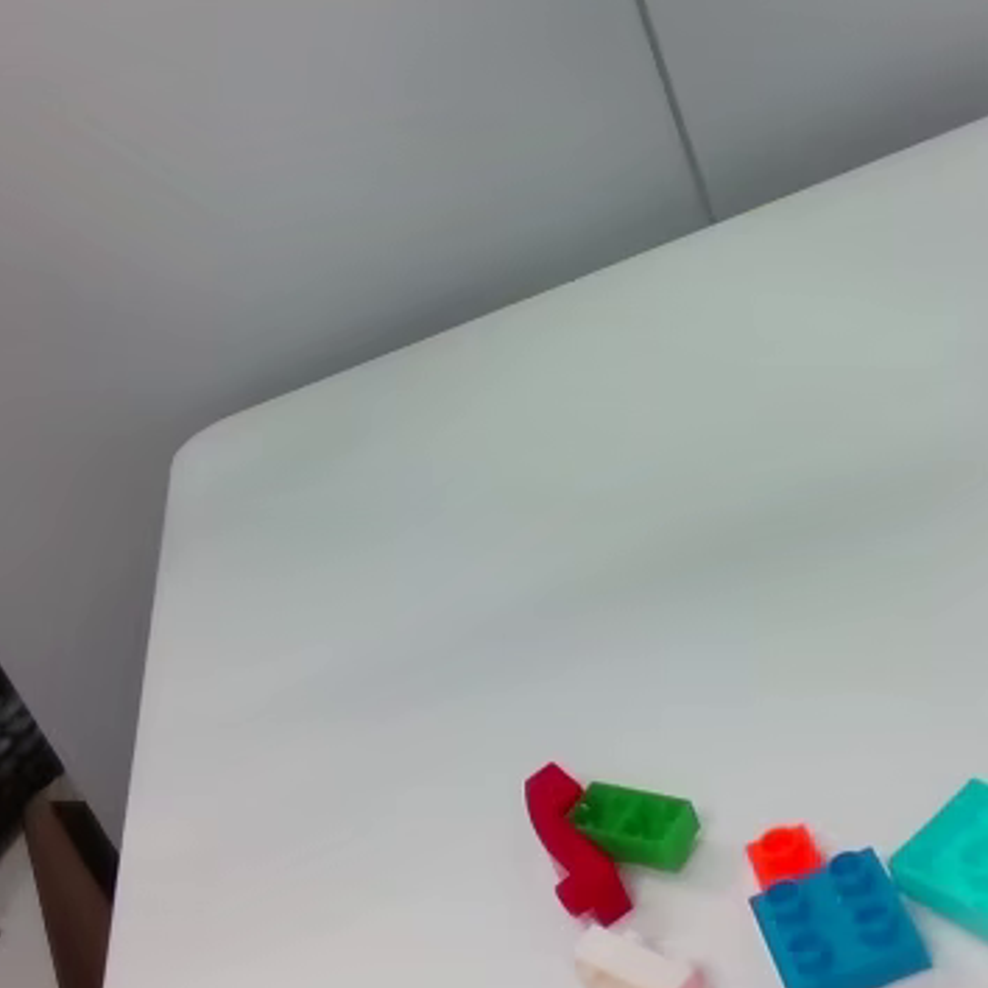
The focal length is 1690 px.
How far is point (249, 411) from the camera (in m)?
0.757
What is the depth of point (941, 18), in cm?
74.9
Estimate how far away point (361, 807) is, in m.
0.484
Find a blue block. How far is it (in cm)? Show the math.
Position in the image: (838, 930)
Edge pixels: (774, 957), (903, 902)
Apparent span = sqrt((903 - 774)^2 + (957 - 902)^2) = 140 px
Physical span ≈ 3.1 cm
Depth = focal length * physical span / apparent span = 1690 * 3.1 / 140 = 37.4 cm
